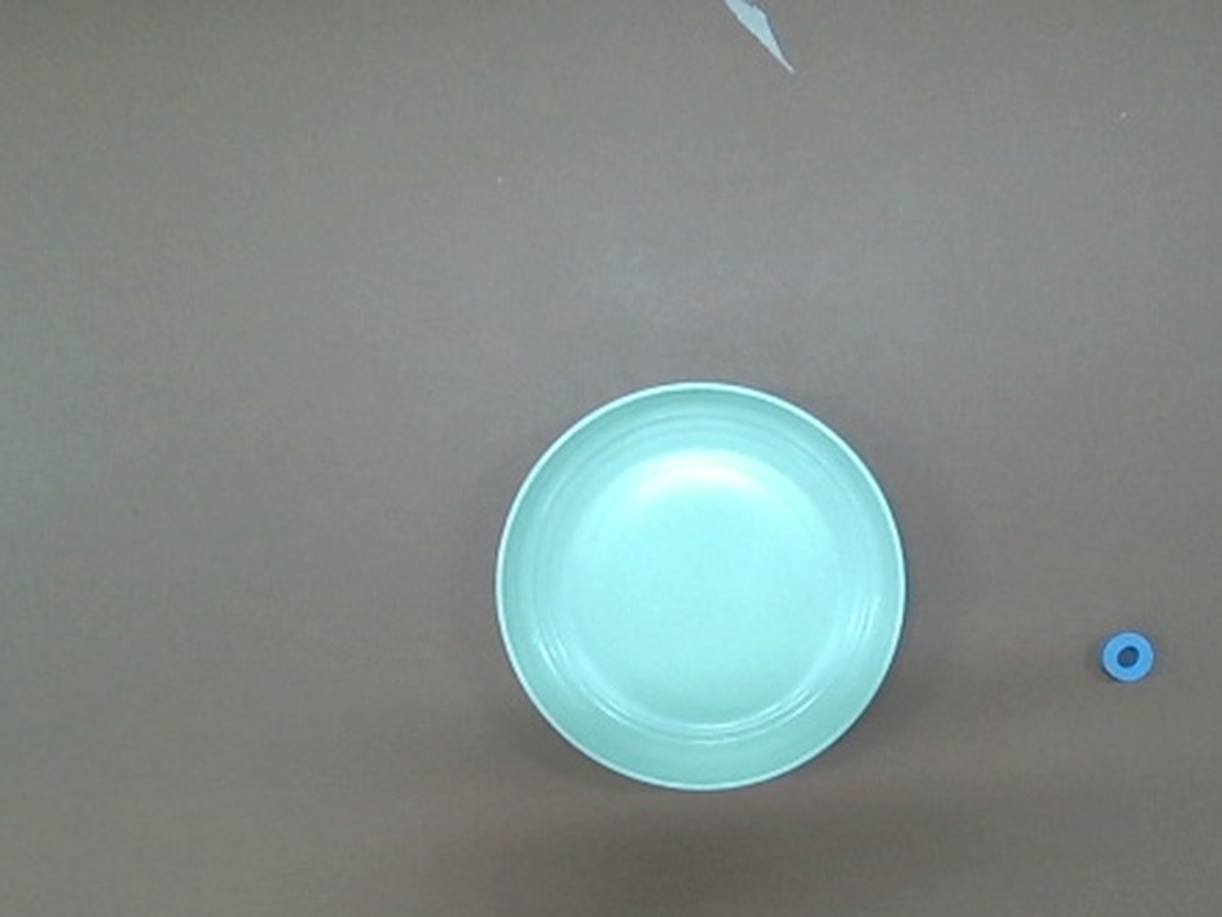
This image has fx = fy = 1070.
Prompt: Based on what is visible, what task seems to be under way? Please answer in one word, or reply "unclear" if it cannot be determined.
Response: Unclear

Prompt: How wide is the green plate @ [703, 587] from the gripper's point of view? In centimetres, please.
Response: For the green plate @ [703, 587], the width is 19.8 centimetres.

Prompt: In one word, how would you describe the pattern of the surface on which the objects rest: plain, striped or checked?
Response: Plain

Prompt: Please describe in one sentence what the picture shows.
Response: The picture shows a round, pale green dish and a small blue ring-shaped object resting on a plain brownish-grey surface, with a pale, pointed scrap visible at the top edge.

